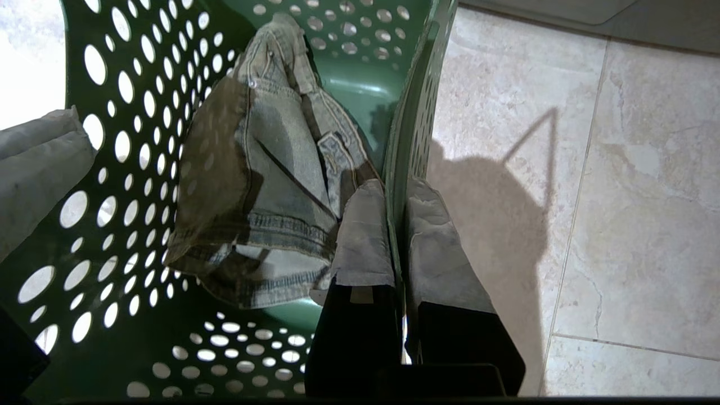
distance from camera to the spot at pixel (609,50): 45.5cm
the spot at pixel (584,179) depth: 46.1cm
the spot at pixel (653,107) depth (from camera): 45.8cm
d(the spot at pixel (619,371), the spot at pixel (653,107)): 34.9cm
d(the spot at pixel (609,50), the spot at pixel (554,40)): 7.2cm
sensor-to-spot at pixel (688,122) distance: 45.9cm
